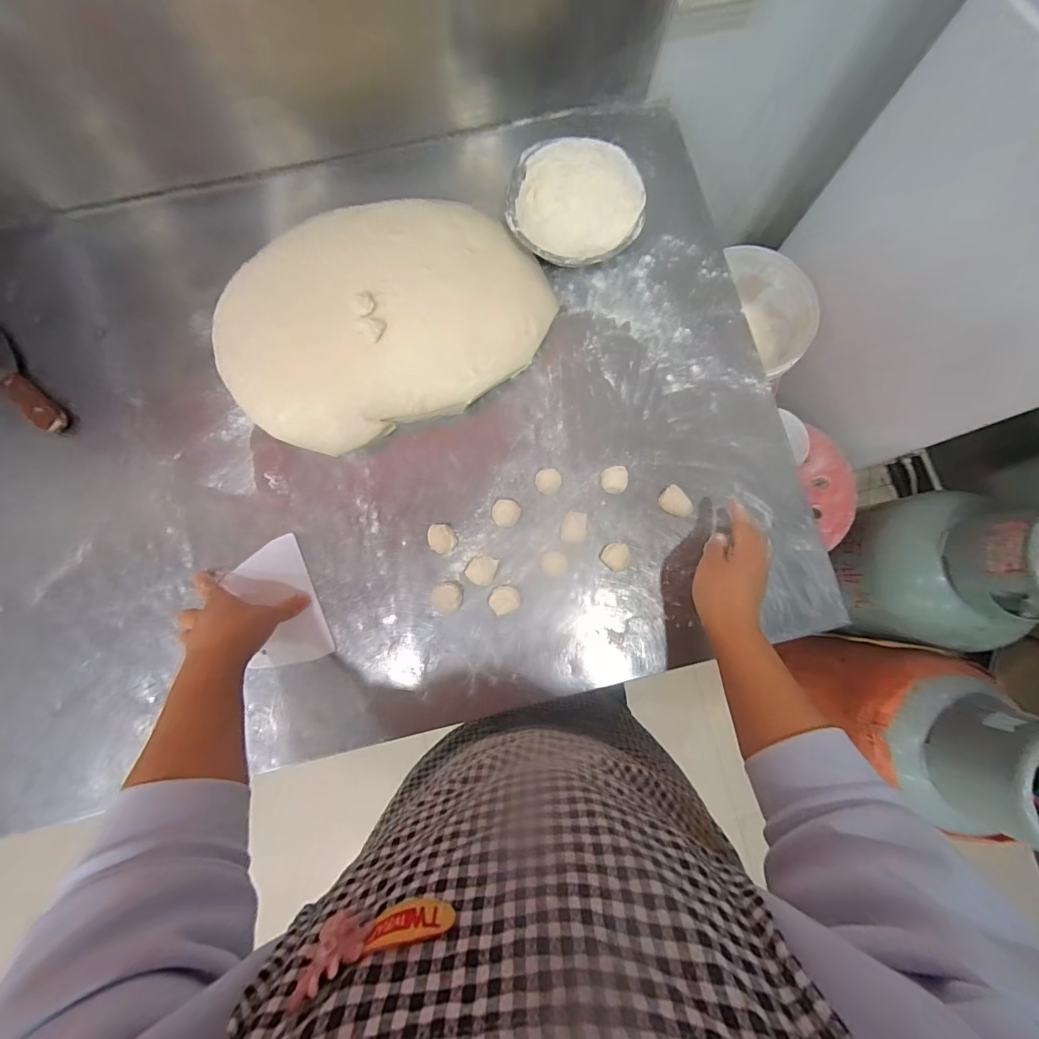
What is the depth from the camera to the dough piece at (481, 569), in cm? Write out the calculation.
Opposite edges: (489, 556), (476, 585)
Physical size parallel to the image plane: about 3.8 cm
Apparent size = sqrt((489 - 476)^2 + (585 - 556)^2) = 32 px
Focal length: about 440 px
Depth = focal length * physical size / apparent size = 440 * 3.8 / 32 = 52.2 cm
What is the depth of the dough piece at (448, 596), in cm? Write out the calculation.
Opposite edges: (446, 581), (446, 614)
Physical size parallel to the image plane: about 3.9 cm
Apparent size = 614 - 581 = 33 px
Depth = focal length * physical size / apparent size = 440 * 3.9 / 33 = 52.0 cm
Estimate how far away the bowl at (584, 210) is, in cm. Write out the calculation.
Opposite edges: (507, 202), (646, 202)
Physical size parallel to the image plane: about 18.4 cm
Apparent size = 646 - 507 = 139 px
Depth = focal length * physical size / apparent size = 440 * 18.4 / 139 = 58.2 cm
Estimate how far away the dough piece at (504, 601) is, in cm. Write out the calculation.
Opposite edges: (487, 601), (520, 601)
Physical size parallel to the image plane: about 3.8 cm
Apparent size = 520 - 487 = 33 px
Depth = focal length * physical size / apparent size = 440 * 3.8 / 33 = 50.7 cm
